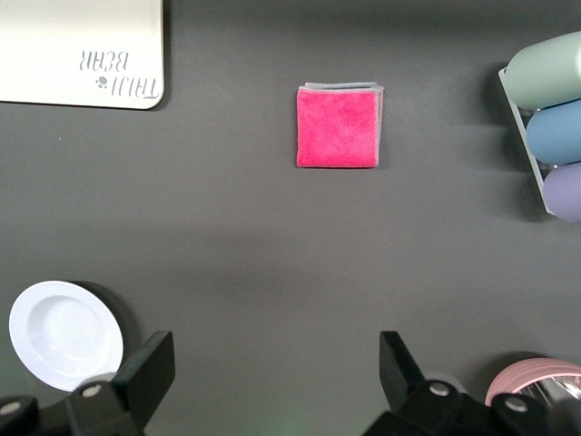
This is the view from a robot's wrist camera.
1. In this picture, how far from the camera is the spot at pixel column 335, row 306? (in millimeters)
590 mm
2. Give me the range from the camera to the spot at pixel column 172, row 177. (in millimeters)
580 mm
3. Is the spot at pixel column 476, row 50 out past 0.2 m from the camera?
yes
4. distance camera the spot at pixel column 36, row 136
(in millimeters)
598 mm
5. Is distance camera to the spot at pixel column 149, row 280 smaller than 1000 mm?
yes
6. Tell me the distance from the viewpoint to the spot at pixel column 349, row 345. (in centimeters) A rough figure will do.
60 cm
